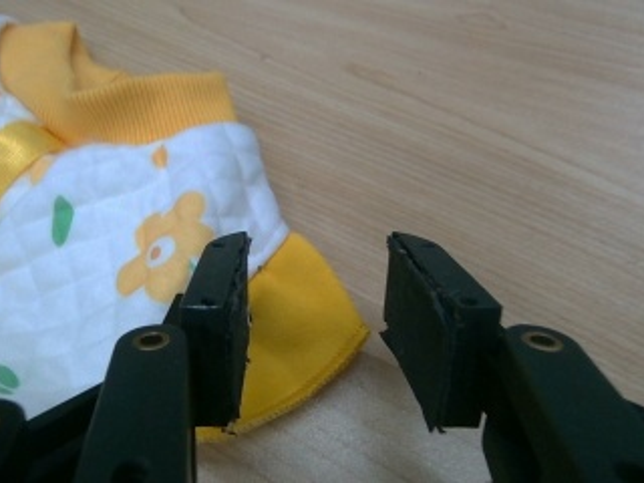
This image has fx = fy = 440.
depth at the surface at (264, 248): 11.0 centimetres
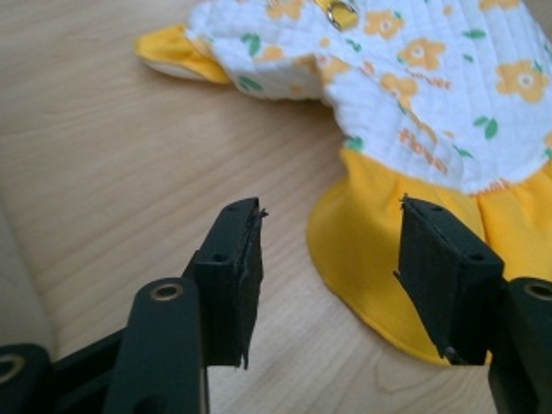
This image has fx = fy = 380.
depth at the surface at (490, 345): 7.2 centimetres
